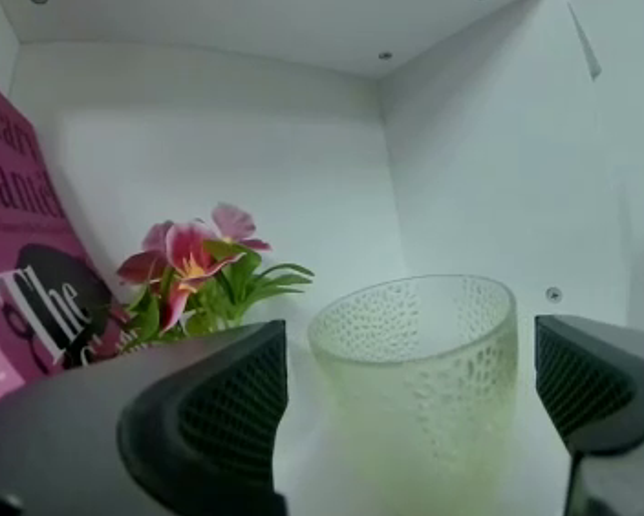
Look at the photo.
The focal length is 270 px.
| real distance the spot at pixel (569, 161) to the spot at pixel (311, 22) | 25 centimeters |
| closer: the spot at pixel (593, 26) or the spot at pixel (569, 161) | the spot at pixel (569, 161) |
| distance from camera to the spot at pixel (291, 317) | 27 centimeters |
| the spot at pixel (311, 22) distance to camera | 19 centimeters |
